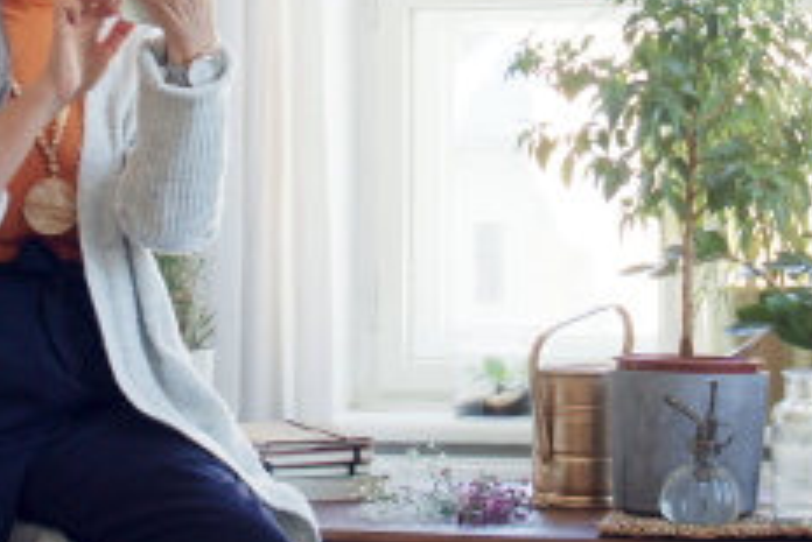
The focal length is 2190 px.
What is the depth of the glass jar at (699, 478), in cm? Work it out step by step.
Endpoints: (700, 440), (700, 527)
True span ≈ 9.4 cm
Span in the image = 527 - 440 = 87 px
Distance from the camera = focal length * true span / span in the image = 2190 * 9.4 / 87 = 236.6 cm
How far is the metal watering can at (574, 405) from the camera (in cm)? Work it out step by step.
Endpoints: (592, 306), (591, 509)
True span ≈ 24.5 cm
Span in the image = sqrt((592 - 591)^2 + (509 - 306)^2) = 203 px
Distance from the camera = focal length * true span / span in the image = 2190 * 24.5 / 203 = 264.3 cm
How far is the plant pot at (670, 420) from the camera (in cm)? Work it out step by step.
Endpoints: (605, 432), (765, 432)
True span ≈ 18.0 cm
Span in the image = 765 - 605 = 160 px
Distance from the camera = focal length * true span / span in the image = 2190 * 18.0 / 160 = 246.4 cm
